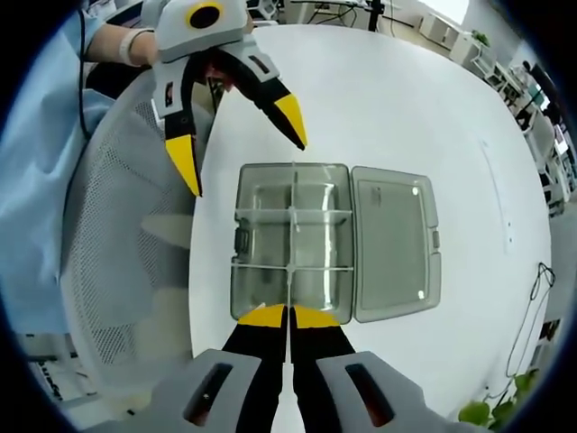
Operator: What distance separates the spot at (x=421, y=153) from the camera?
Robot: 236mm
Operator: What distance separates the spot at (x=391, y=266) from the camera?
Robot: 180mm
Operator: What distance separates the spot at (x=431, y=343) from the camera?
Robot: 171mm
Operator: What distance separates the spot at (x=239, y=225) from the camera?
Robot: 184mm
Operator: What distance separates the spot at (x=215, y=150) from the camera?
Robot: 259mm
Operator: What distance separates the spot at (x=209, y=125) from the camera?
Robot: 277mm
